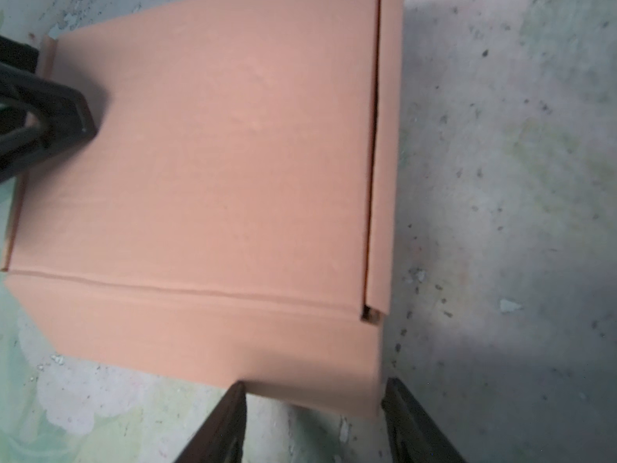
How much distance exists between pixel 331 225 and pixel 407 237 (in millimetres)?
47

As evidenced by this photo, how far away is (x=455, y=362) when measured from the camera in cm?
9.2

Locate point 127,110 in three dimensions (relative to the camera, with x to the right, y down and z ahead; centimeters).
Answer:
(-6.8, -4.2, 10.2)

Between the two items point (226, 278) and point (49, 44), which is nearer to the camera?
point (226, 278)

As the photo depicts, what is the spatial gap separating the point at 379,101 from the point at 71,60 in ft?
0.435

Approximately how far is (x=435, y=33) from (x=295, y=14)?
0.215ft

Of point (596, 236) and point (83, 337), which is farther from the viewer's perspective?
point (83, 337)

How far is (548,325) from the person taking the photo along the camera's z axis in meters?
0.086

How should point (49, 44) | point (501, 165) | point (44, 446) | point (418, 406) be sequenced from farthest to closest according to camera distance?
point (44, 446), point (49, 44), point (501, 165), point (418, 406)

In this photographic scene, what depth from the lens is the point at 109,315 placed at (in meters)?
0.098

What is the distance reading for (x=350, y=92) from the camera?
7.6cm

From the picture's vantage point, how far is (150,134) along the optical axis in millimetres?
97

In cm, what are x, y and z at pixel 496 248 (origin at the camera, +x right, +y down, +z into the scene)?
(6.8, 0.6, 9.5)

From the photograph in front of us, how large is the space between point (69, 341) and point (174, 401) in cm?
5.5

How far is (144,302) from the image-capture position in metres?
0.087

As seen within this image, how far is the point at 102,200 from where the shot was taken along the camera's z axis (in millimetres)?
98

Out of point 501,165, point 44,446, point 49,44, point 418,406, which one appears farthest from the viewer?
point 44,446

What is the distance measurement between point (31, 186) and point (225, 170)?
91 mm

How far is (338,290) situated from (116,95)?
10.9cm

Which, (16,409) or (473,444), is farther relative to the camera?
(16,409)

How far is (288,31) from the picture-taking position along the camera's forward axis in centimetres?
8.7

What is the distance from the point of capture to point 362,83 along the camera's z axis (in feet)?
0.249

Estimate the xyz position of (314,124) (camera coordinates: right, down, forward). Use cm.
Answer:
(0.2, -2.9, 7.8)
